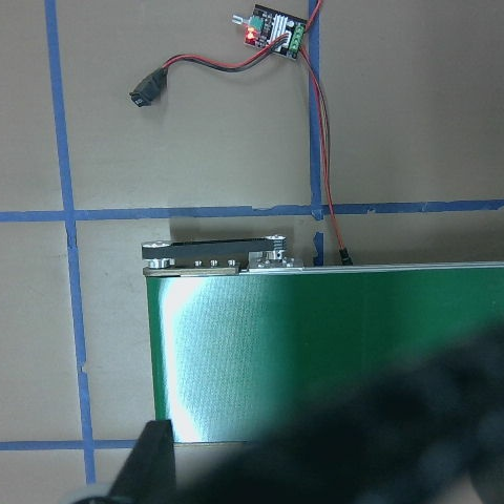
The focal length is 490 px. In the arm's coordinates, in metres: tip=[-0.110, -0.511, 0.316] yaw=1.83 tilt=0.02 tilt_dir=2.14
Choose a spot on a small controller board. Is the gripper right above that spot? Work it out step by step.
Small controller board: pixel (267, 25)
Where the gripper would land: (290, 290)
Gap right in the image ≈ -0.016 m
Gap up in the image ≈ 0.234 m
Image right, in the arm's axes = (cos(yaw), sin(yaw)) = (cos(1.83), sin(1.83)) = (-0.256, 0.967)
Image up, in the arm's axes = (-sin(yaw), cos(yaw)) = (-0.967, -0.256)
Move = gap right · image right + gap up · image up = -0.016 · (-0.256, 0.967) + 0.234 · (-0.967, -0.256) = (-0.222, -0.075) m
Goal = tip + move = (-0.110, -0.511) + (-0.222, -0.075) = (-0.332, -0.586) m
Distance to move = √((-0.222)² + (-0.075)²) = 0.234 m
Lined up (within 0.02 m)? 0.234 ≥ 0.02, so no
